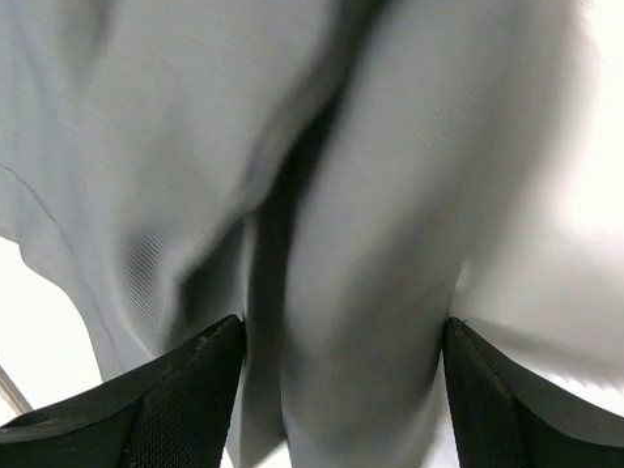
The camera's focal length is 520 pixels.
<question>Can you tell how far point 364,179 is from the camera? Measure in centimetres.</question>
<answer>11.4 centimetres</answer>
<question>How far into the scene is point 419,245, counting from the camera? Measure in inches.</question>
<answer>4.7 inches</answer>
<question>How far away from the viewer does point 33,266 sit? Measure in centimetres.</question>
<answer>24.4 centimetres</answer>
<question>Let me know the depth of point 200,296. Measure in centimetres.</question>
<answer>15.0 centimetres</answer>
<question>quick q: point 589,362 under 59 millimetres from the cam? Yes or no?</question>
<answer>No</answer>
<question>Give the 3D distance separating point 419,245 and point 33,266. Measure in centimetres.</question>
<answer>19.7 centimetres</answer>
